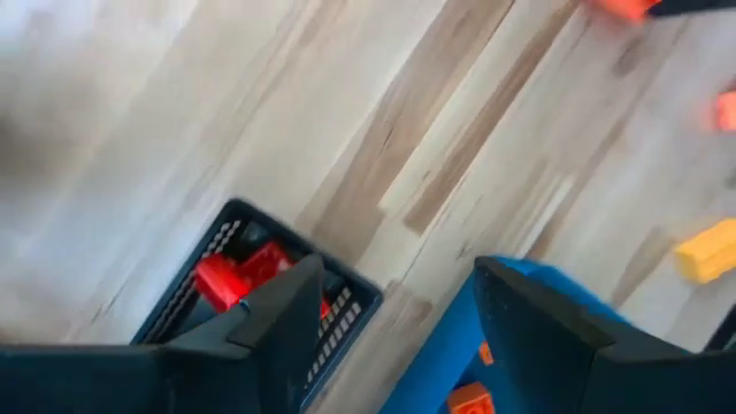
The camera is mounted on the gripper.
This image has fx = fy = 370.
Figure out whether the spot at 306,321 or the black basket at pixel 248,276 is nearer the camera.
the spot at 306,321

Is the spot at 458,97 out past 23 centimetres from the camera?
yes

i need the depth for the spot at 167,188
~25.6 centimetres

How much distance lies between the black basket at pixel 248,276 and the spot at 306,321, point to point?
~18.0 centimetres

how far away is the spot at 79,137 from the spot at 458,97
~26.5 centimetres

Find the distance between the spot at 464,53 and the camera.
~28.3 centimetres

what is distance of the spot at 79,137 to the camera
~24.2 centimetres

